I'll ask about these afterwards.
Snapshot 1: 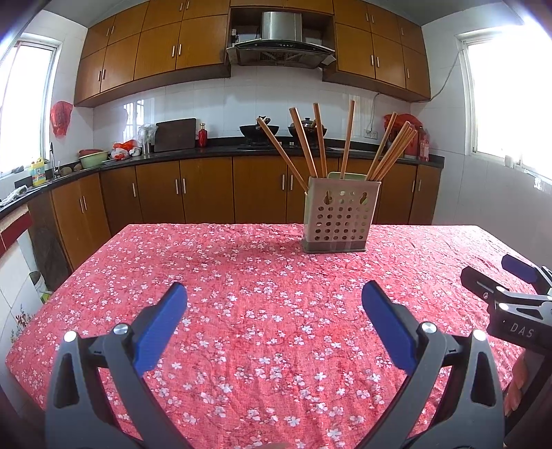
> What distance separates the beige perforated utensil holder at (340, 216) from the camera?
about 37.1cm
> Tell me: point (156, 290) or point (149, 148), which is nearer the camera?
point (156, 290)
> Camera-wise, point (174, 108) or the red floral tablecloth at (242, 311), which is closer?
the red floral tablecloth at (242, 311)
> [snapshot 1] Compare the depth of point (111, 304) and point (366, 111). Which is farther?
point (366, 111)
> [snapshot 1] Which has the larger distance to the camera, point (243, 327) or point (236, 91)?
point (236, 91)
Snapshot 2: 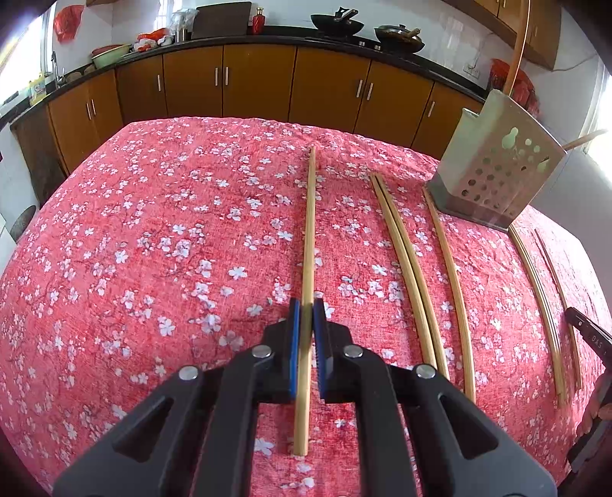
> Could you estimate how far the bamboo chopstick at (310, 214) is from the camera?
about 17.7cm
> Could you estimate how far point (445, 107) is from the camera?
about 100.5cm
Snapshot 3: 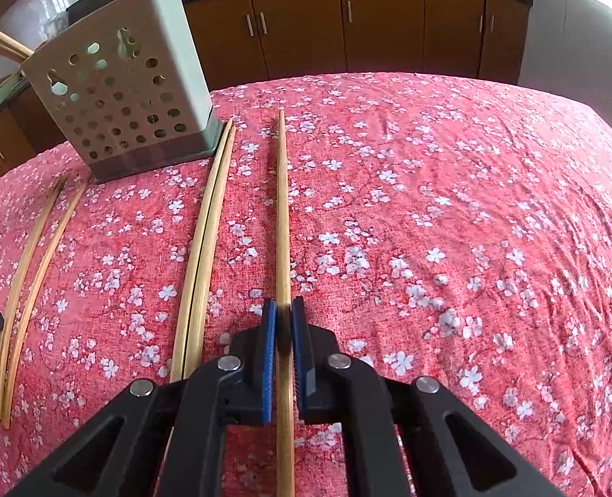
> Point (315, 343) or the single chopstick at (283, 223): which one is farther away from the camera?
the single chopstick at (283, 223)
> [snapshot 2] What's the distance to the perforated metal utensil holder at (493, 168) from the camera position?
about 16.5cm
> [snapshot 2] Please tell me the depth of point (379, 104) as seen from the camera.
about 106.8cm
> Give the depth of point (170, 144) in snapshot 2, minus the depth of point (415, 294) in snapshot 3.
9.6cm
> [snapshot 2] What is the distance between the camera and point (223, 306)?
about 12.4cm
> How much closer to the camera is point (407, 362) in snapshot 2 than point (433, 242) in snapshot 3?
3.1cm
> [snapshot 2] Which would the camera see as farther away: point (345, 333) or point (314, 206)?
point (314, 206)
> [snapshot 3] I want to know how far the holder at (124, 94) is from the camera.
about 14.9cm
